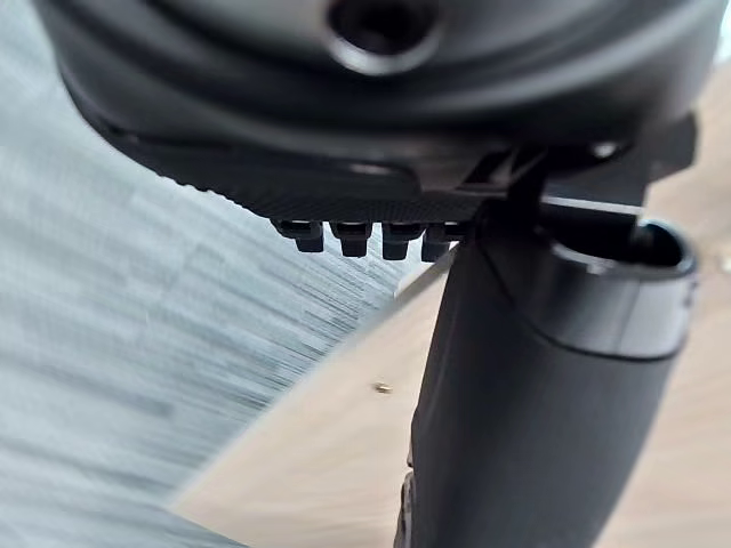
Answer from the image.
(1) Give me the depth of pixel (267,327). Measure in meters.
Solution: 0.849 m
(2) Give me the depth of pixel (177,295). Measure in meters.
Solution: 0.761 m
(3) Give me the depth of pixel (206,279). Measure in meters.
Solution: 0.804 m
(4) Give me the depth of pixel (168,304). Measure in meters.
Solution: 0.745 m
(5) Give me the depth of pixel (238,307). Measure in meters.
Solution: 0.824 m
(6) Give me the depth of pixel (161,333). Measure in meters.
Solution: 0.720 m
